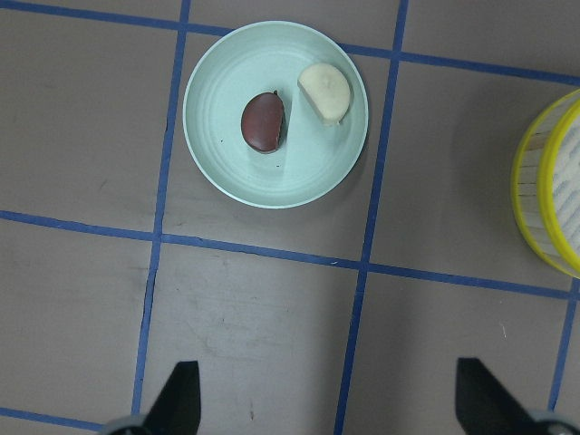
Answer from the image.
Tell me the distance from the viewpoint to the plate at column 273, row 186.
47.4 cm, roughly.
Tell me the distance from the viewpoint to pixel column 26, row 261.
49.0 cm, roughly.
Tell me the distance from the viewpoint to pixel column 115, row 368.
49.4 cm, roughly.
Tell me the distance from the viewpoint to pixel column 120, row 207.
48.4 cm, roughly.
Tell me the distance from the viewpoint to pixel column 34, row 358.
49.6 cm, roughly.
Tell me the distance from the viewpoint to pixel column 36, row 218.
48.7 cm, roughly.
